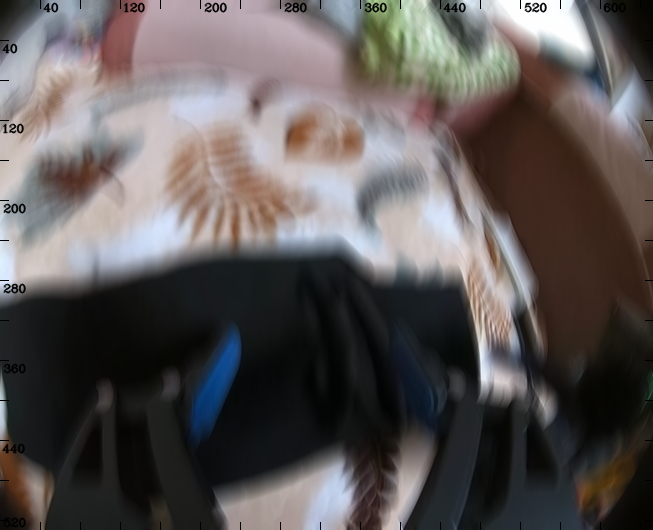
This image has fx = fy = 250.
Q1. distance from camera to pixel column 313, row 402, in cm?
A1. 14.4 centimetres

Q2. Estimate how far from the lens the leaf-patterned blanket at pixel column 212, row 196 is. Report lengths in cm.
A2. 20.9 centimetres

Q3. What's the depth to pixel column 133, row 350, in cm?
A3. 11.3 centimetres

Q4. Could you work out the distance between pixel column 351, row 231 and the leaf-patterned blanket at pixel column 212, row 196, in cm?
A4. 14.0 centimetres

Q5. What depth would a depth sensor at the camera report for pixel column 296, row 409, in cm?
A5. 13.7 centimetres

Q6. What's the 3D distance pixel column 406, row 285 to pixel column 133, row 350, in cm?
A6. 20.5 centimetres

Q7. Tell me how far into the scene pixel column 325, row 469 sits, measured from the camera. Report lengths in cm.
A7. 13.8 centimetres

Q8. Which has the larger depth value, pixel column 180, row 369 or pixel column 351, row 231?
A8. pixel column 351, row 231

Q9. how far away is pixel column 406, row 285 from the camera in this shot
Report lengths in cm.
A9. 20.1 centimetres

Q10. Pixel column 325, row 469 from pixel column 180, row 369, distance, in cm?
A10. 12.4 centimetres

